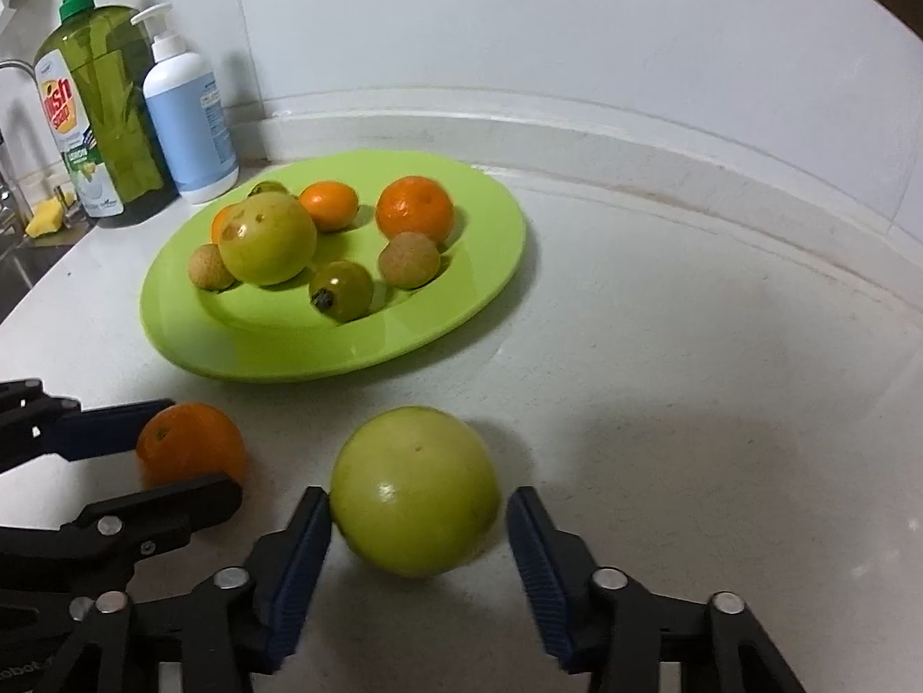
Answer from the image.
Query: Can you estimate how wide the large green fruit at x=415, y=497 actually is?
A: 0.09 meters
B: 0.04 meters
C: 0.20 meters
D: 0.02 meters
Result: B: 0.04 meters
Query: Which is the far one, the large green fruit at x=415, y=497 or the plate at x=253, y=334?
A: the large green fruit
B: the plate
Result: B: the plate
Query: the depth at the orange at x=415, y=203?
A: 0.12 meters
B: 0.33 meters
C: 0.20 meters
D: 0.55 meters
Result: C: 0.20 meters
